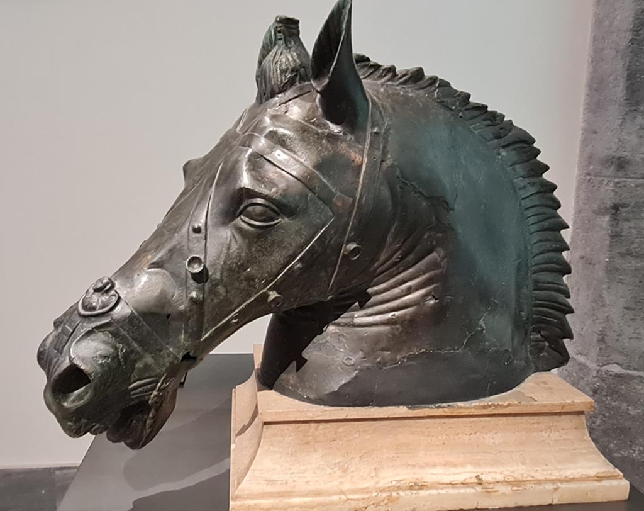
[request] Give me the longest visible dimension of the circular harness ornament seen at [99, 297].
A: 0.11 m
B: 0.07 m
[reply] B
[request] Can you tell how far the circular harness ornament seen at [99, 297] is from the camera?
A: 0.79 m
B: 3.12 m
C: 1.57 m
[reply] C
